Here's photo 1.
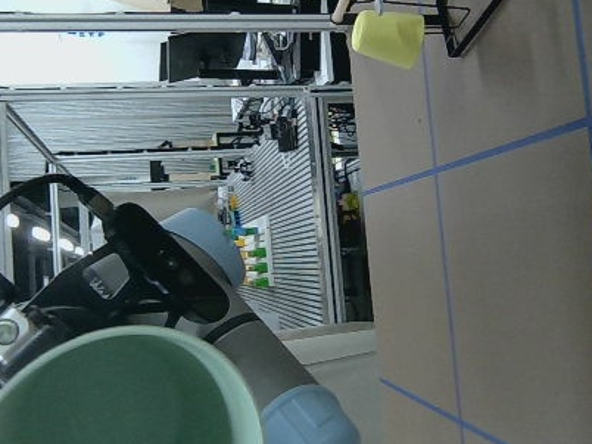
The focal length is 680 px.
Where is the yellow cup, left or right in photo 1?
Right
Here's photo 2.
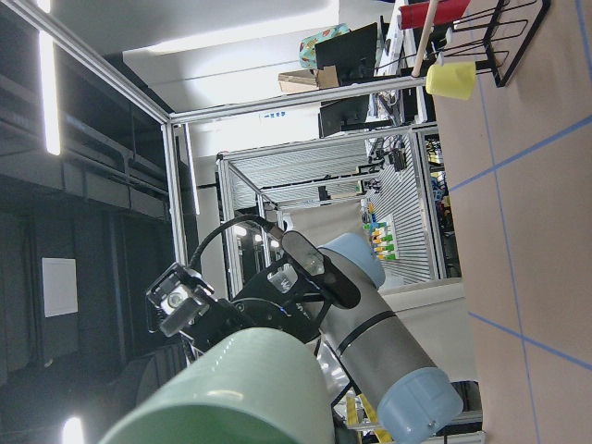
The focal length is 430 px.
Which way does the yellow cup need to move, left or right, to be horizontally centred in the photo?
Left
